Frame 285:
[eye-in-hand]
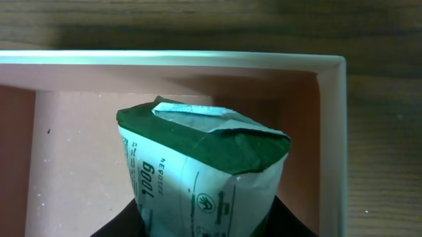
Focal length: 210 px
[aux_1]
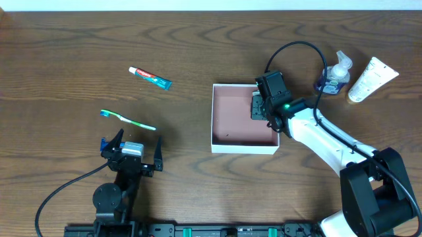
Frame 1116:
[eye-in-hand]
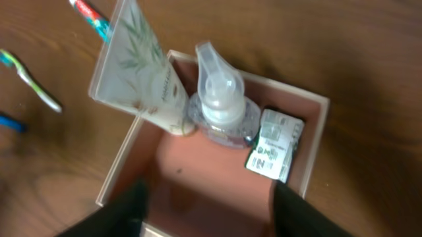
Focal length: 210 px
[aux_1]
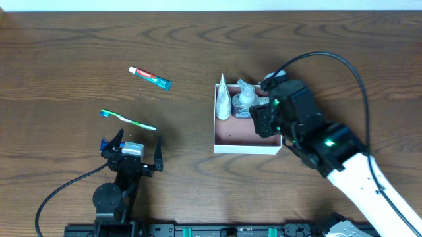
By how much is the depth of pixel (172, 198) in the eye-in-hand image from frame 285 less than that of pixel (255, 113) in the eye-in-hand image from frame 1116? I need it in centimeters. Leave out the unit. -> 16.1
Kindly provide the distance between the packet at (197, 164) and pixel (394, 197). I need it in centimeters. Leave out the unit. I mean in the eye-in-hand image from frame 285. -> 16.0
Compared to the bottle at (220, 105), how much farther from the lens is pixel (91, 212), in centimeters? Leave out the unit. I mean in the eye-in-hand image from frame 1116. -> 13.1
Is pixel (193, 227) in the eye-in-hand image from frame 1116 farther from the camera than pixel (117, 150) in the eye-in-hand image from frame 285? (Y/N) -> Y
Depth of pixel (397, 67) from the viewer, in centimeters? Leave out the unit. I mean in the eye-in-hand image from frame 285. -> 14.4
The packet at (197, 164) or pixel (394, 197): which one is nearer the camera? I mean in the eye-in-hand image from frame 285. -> packet at (197, 164)
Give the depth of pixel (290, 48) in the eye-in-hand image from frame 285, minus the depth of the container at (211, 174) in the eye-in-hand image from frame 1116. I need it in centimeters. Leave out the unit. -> -15.3
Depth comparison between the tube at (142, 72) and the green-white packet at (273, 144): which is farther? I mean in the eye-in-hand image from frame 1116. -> green-white packet
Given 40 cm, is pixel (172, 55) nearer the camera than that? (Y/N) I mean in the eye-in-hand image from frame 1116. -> Y
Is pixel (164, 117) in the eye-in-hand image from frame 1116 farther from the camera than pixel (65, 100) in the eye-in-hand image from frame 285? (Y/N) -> Y
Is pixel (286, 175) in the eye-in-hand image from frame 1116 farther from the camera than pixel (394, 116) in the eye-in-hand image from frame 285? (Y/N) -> Y
